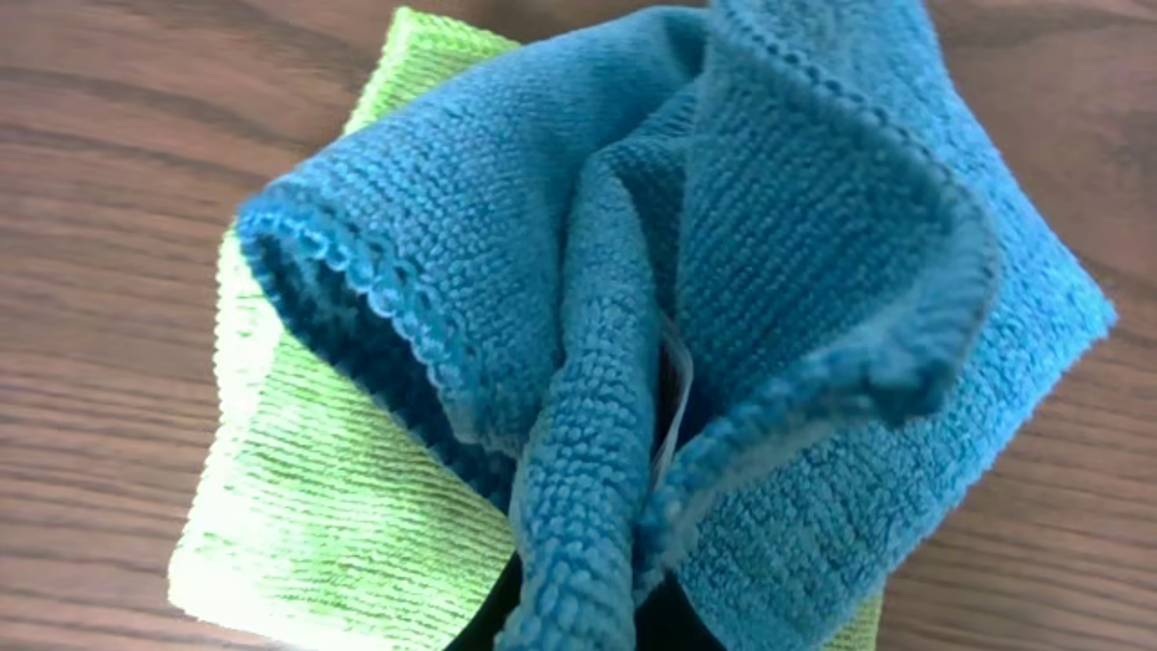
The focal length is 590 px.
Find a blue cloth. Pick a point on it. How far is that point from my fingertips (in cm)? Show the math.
Where the fingertips would meet: at (577, 534), depth ≈ 9.5 cm
Blue cloth: at (716, 165), depth ≈ 9.4 cm
Ahead = object depth - fingertip depth = 9.4 - 9.5 = -0.1 cm
Right of the fingertips ≈ 2.2 cm
Down from the fingertips ≈ -6.0 cm
Total distance = √(ahead² + right² + down²) = √((-0.1)² + 2.2² + (-6.0)²) = 6.4 cm
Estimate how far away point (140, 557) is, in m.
0.15
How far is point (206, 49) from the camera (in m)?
0.15
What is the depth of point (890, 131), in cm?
8.7
